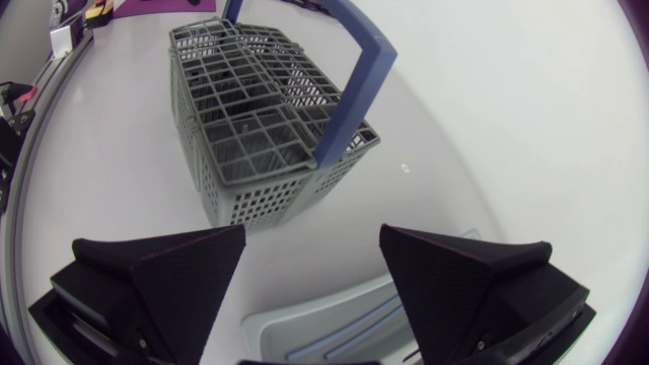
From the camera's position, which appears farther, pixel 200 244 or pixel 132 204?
pixel 132 204

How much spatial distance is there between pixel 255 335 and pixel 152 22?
66.7 cm

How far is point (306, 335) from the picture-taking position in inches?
7.35

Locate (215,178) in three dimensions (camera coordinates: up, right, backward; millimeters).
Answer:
(-5, -57, -124)

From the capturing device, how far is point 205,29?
0.20 m

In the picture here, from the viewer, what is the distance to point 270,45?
236mm

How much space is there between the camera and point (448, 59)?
1.731ft

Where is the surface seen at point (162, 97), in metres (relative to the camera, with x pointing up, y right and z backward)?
(0.110, -0.229, -0.279)

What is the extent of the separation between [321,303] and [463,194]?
44.3cm

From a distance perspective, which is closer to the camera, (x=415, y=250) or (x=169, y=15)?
(x=415, y=250)

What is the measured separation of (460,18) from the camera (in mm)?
453

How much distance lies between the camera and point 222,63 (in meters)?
0.18

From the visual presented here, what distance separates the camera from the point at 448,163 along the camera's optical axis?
0.50 m

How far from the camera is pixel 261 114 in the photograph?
0.538 feet

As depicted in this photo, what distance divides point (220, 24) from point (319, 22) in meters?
0.67

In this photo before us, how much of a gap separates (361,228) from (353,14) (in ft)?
0.82

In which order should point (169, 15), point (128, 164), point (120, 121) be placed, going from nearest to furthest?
1. point (128, 164)
2. point (120, 121)
3. point (169, 15)
